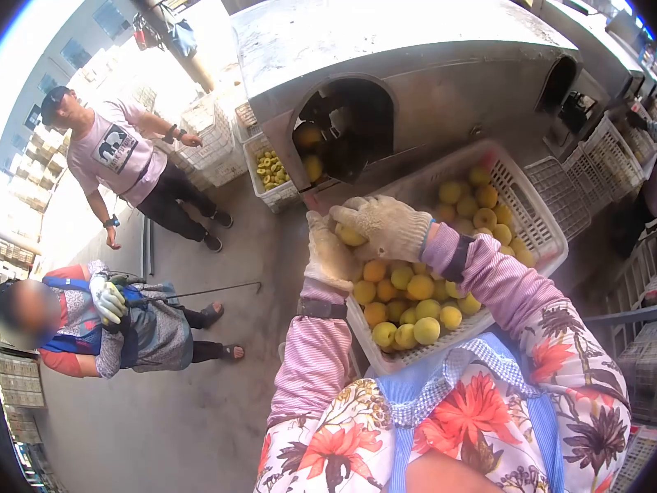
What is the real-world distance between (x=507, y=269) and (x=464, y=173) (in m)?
0.397

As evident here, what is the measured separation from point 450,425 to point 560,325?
161 millimetres

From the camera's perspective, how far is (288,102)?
11.51 inches

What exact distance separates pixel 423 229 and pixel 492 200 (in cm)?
36.5

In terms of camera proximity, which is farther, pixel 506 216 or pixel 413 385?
pixel 506 216

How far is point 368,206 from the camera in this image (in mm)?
348

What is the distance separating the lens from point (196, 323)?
149.6 centimetres

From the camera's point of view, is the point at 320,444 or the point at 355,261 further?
the point at 355,261

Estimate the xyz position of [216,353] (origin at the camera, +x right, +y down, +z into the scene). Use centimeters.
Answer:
(-74.4, 71.0, 145.0)

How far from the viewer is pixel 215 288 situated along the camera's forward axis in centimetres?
165.1

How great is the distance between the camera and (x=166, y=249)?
185.2 cm

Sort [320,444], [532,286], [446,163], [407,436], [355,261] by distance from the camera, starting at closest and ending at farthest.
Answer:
1. [407,436]
2. [320,444]
3. [532,286]
4. [355,261]
5. [446,163]

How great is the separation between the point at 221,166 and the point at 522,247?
1951 mm

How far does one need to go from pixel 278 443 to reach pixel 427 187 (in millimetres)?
576

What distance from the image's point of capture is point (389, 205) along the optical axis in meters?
0.344

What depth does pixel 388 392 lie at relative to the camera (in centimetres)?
24.6

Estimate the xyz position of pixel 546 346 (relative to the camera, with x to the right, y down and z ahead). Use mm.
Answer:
(226, 103, 172)

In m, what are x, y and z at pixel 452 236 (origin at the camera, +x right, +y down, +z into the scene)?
(0.166, -0.014, 0.310)

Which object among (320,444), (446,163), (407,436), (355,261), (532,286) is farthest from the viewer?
(446,163)

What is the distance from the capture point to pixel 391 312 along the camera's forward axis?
61.3 centimetres

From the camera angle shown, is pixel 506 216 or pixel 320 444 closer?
pixel 320 444

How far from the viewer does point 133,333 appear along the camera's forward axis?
0.698m

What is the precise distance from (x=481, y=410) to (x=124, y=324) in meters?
1.031
